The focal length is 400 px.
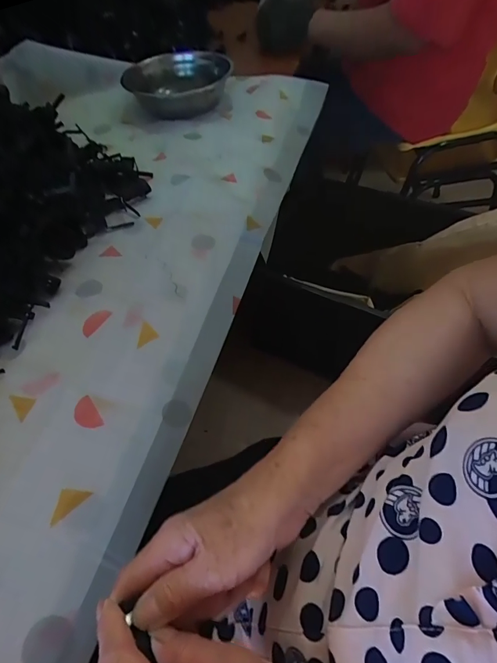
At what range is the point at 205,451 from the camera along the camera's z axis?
95.2cm

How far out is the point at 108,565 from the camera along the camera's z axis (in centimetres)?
29.9

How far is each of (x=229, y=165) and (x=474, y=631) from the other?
0.60m

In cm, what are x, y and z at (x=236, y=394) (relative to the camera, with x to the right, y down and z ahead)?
(-3.0, 15.7, 99.2)

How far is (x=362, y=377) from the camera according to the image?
0.958 feet

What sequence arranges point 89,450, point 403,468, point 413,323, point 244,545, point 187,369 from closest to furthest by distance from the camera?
point 244,545 → point 403,468 → point 413,323 → point 89,450 → point 187,369

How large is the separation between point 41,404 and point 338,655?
314mm

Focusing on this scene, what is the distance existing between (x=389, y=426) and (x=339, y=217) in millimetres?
907

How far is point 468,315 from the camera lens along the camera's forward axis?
0.30 m

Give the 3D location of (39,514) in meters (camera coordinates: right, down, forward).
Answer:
(-0.166, 0.145, 0.317)

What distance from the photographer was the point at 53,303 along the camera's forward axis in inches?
17.90

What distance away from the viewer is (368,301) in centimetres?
92.2

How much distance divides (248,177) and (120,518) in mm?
488

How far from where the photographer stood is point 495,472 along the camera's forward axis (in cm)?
19.3

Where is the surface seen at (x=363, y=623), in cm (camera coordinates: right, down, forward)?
(6.2, 15.8, 21.6)

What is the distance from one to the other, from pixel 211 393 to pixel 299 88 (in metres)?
0.68

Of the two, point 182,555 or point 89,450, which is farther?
point 89,450

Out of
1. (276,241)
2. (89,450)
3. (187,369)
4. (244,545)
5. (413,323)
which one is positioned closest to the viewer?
(244,545)

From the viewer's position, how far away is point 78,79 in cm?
81.8

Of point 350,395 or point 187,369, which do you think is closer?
point 350,395

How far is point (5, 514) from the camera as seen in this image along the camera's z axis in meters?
0.32
